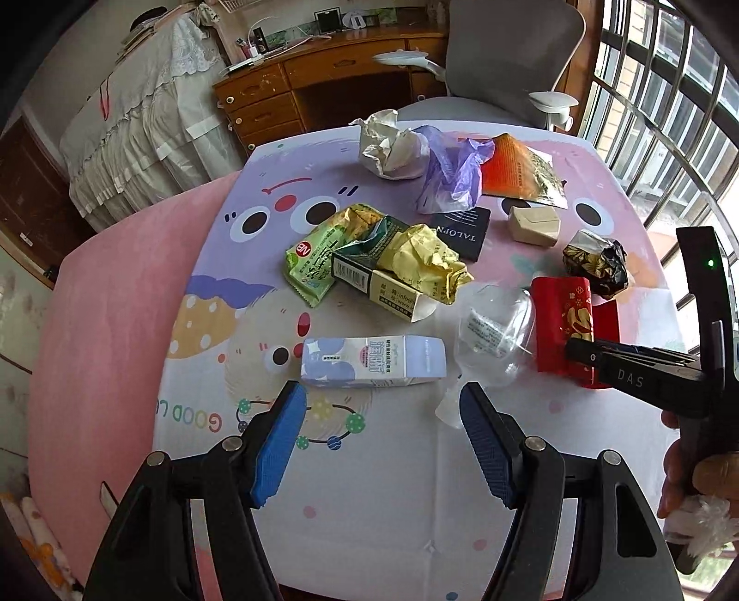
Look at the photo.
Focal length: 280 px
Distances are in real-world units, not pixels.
(1) What's the spatial distance between pixel (236, 205) and pixel (289, 242)? Reply in plain English.
Solution: Roughly 0.167 m in a straight line.
(2) Pixel (417, 229) is how far from the camera? Reply in plain English.
Solution: Looks like 0.249 m.
(3) is the camera less than 0.9 m away from pixel (289, 242)
True or false?
Solution: true
(4) is pixel (171, 150) behind pixel (286, 328) depth-wise
True or false?
Solution: true
(5) Checking: how far is pixel (236, 205) from my camera right now? Reply in plain English.
Solution: Depth: 0.422 m.
